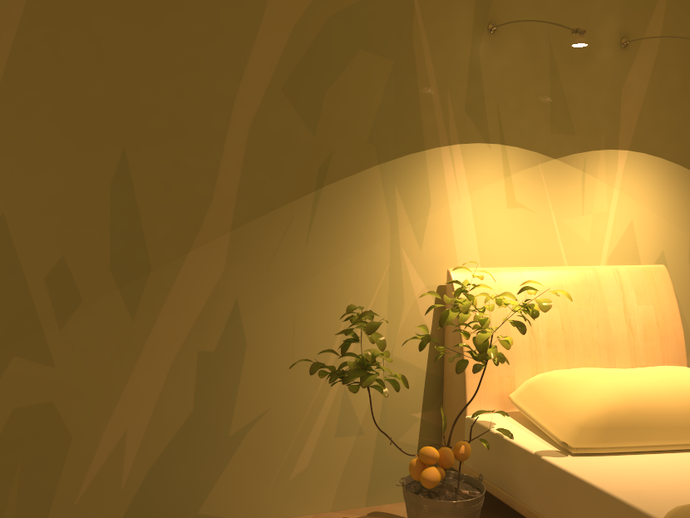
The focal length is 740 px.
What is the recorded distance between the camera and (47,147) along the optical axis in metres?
2.26

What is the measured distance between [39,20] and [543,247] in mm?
1984

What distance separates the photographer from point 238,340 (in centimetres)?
252

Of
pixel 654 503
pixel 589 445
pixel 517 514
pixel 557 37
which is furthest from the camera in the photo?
pixel 557 37

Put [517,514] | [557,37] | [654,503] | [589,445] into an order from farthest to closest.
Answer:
1. [557,37]
2. [517,514]
3. [589,445]
4. [654,503]

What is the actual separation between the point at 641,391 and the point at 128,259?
1710mm

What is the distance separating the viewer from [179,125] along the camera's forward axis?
94.4 inches

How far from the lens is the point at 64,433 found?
2.34 m

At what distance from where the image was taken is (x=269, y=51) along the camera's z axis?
8.17 ft

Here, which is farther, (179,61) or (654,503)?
(179,61)

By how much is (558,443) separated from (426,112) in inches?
48.8

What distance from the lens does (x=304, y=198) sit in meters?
2.57

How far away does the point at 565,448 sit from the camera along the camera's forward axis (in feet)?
7.38

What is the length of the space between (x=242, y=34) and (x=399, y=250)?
0.94m

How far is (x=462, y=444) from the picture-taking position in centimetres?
229

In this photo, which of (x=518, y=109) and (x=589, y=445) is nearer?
(x=589, y=445)

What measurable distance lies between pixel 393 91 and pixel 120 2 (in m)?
0.97

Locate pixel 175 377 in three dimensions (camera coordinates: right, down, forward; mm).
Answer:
(-567, 398, 2455)

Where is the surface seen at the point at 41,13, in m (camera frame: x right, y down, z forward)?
(-0.92, -0.75, 2.22)

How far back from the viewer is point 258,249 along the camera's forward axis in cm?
253

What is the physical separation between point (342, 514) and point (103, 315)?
3.68 feet

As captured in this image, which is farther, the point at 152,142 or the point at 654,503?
the point at 152,142

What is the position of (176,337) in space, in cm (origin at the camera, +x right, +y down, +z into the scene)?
(-56, 26, 245)
